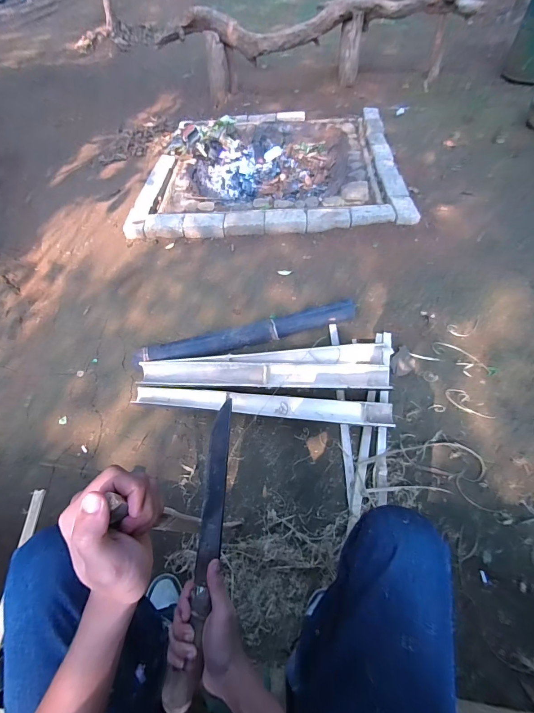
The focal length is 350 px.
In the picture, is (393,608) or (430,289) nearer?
(393,608)

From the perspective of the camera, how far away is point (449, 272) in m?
1.59

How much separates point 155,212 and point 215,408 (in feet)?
4.36

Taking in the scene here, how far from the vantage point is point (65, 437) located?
1.25 meters

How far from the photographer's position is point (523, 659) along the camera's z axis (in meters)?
0.83

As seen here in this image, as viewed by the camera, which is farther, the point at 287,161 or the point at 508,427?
the point at 287,161

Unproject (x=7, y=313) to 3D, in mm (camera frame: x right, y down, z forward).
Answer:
(-1288, -213, 1681)

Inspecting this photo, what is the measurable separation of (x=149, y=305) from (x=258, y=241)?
661 millimetres

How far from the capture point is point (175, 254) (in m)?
1.84

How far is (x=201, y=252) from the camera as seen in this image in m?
1.84

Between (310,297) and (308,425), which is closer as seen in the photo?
(308,425)

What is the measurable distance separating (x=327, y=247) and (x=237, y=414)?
1020mm

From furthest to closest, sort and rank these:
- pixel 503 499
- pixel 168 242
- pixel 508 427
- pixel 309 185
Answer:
pixel 309 185
pixel 168 242
pixel 508 427
pixel 503 499

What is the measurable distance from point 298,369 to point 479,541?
0.72 m

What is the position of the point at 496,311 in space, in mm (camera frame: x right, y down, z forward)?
(907, -180, 1451)

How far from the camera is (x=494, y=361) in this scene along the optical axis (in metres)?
1.35

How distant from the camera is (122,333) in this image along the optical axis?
60.26 inches

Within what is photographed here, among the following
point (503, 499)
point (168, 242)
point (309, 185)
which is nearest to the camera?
point (503, 499)

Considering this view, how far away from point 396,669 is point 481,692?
0.71 m

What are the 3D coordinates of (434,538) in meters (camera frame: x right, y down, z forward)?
(0.209, 0.227, 0.451)

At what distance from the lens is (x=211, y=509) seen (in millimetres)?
463

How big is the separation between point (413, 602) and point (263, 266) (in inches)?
59.58

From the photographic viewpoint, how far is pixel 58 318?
5.354ft
